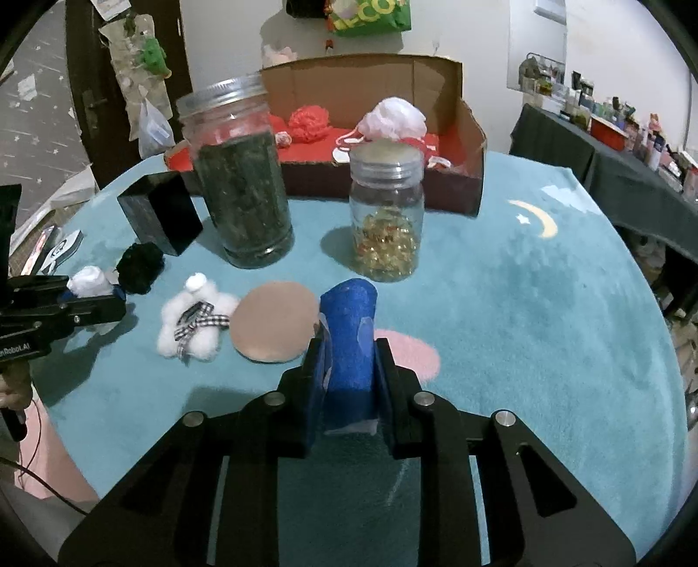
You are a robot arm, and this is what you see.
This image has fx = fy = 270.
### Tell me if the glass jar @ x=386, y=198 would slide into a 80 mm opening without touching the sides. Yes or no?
yes

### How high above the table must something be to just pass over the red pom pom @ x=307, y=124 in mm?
about 54 mm

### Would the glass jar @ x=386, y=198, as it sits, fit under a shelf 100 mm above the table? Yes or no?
yes

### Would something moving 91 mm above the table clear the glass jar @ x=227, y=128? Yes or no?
no

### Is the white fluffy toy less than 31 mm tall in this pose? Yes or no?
yes

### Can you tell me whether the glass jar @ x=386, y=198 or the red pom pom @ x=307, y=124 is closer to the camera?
the glass jar

